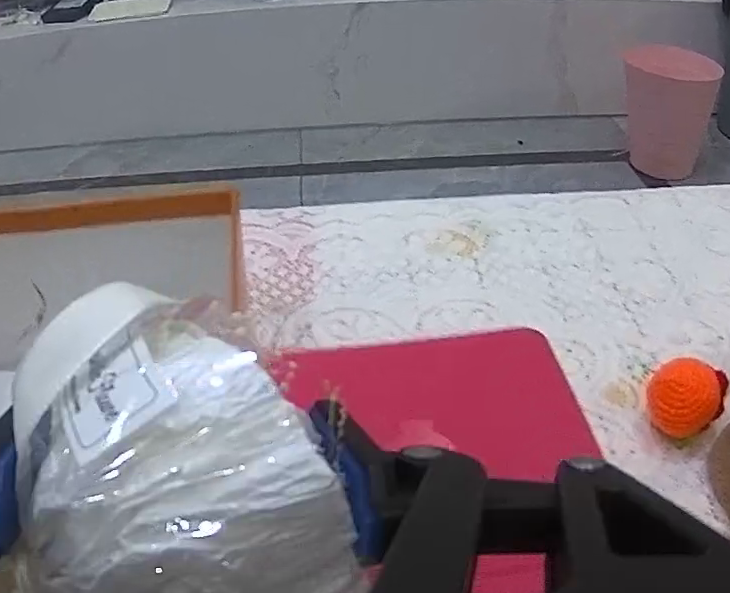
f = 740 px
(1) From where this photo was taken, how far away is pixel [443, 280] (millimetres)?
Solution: ~523 mm.
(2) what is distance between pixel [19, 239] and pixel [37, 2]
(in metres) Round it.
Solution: ~1.62 m.
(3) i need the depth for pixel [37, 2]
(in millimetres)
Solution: ~1689 mm.
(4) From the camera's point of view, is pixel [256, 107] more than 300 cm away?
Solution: No.
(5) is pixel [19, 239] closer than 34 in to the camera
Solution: Yes.
